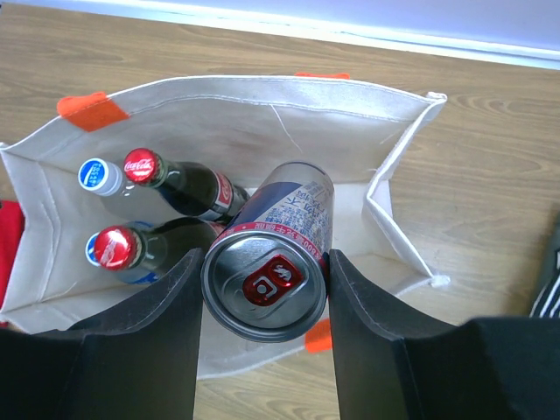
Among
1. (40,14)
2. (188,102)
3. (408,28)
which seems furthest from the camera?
(40,14)

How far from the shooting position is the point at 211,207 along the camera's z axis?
0.346 meters

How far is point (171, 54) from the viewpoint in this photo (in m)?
0.540

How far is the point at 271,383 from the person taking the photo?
1.495ft

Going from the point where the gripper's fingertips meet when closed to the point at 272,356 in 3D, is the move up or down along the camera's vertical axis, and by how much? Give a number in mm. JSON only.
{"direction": "down", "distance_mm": 73}

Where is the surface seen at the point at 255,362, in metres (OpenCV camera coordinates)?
(-0.017, 0.098, 0.223)

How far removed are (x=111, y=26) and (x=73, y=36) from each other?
7.1 cm

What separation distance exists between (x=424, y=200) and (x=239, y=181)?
250 millimetres

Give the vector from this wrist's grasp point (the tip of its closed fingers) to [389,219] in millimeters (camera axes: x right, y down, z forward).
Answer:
(72, -15, 62)

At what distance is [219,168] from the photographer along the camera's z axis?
0.425 m

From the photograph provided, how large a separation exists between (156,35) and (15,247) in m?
0.399

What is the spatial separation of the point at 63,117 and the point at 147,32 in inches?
14.74

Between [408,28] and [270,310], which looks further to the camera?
[408,28]

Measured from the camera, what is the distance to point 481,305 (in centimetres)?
42.9

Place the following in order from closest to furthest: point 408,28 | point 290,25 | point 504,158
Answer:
point 504,158, point 408,28, point 290,25

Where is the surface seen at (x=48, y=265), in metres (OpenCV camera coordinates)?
(-0.188, 0.043, 0.273)

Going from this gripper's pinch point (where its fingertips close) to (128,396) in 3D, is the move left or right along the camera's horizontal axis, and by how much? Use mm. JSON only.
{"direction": "left", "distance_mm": 26}

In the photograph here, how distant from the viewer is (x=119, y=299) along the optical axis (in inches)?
12.59

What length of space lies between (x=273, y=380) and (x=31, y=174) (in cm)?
36.6

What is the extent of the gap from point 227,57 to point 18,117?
36.8cm

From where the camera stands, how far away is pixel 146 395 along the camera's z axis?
0.261 ft

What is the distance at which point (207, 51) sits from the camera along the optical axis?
531mm

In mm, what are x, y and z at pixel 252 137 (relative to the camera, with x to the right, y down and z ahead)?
(-29, -72, 333)

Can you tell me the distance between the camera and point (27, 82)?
0.575 metres

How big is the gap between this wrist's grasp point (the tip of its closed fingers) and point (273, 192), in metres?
0.036

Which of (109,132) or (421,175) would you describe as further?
(421,175)
